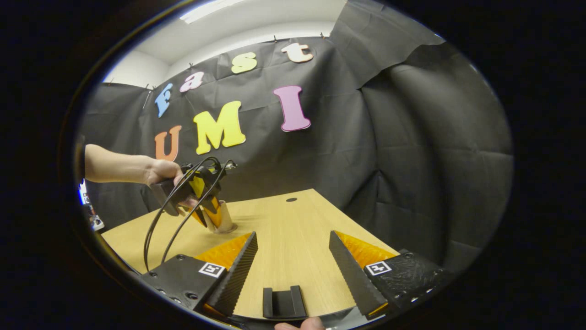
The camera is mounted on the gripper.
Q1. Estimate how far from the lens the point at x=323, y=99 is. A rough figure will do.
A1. around 60 cm

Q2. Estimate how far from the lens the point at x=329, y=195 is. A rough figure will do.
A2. around 62 cm

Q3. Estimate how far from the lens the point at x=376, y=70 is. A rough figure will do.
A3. around 40 cm

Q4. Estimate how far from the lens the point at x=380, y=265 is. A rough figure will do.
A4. around 5 cm

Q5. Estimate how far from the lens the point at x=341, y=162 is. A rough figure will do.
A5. around 62 cm

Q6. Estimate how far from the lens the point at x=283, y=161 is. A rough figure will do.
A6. around 61 cm

